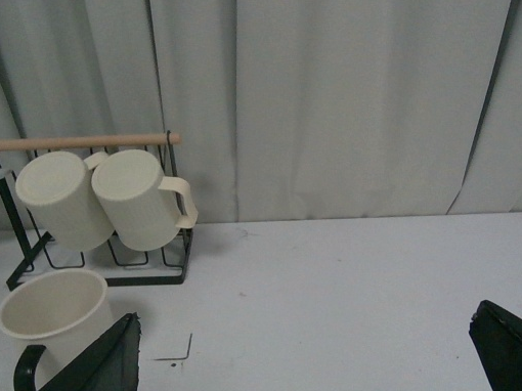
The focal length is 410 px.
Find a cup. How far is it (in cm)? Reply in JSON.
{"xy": [134, 190], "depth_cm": 41.8}
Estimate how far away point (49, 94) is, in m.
0.500
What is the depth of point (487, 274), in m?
0.527
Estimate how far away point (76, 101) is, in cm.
51.8
